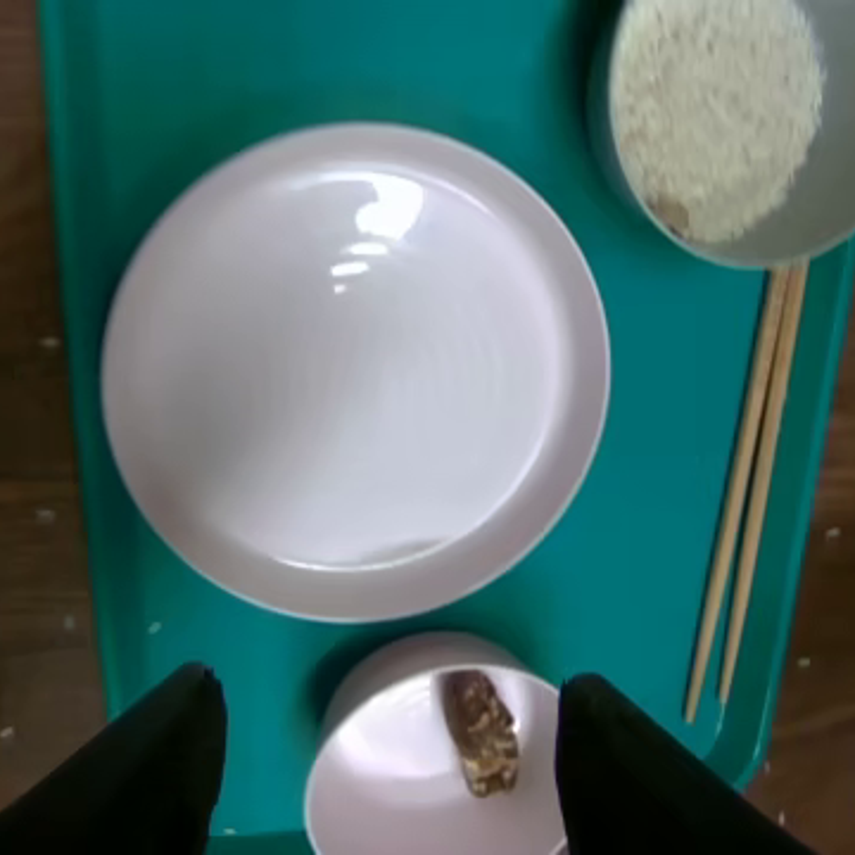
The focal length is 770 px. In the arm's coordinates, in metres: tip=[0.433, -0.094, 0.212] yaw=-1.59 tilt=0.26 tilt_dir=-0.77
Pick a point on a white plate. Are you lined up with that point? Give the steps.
White plate: at (357, 355)
Where the gripper would land: (293, 376)
Offset right in the picture ≈ 0.025 m
Offset up in the picture ≈ 0.007 m
Picture right, in the arm's axes = (cos(yaw), sin(yaw)) = (cos(-1.59), sin(-1.59)) = (-0.019, -1.000)
Picture up, in the arm's axes = (-sin(yaw), cos(yaw)) = (1.000, -0.019)
Move = offset right × picture right + offset up × picture up = 0.025 × (-0.019, -1.000) + 0.007 × (1.000, -0.019) = (0.007, -0.025) m
Goal = tip + move = (0.433, -0.094) + (0.007, -0.025) = (0.440, -0.119) m
Distance to move = √(0.007² + (-0.025)²) = 0.026 m
Lined up (within 0.02 m)? 0.026 ≥ 0.02, so no
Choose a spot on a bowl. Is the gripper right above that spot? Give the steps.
Bowl: at (395, 806)
Where the gripper would land: (293, 376)
Offset right in the picture ≈ 0.041 m
Offset up in the picture ≈ -0.195 m
Picture right, in the arm's axes = (cos(yaw), sin(yaw)) = (cos(-1.59), sin(-1.59)) = (-0.019, -1.000)
Picture up, in the arm's axes = (-sin(yaw), cos(yaw)) = (1.000, -0.019)
Move = offset right × picture right + offset up × picture up = 0.041 × (-0.019, -1.000) + (-0.195) × (1.000, -0.019) = (-0.196, -0.037) m
Goal = tip + move = (0.433, -0.094) + (-0.196, -0.037) = (0.237, -0.131) m
Distance to move = √((-0.196)² + (-0.037)²) = 0.199 m
Lined up (within 0.02 m)? 0.199 ≥ 0.02, so no
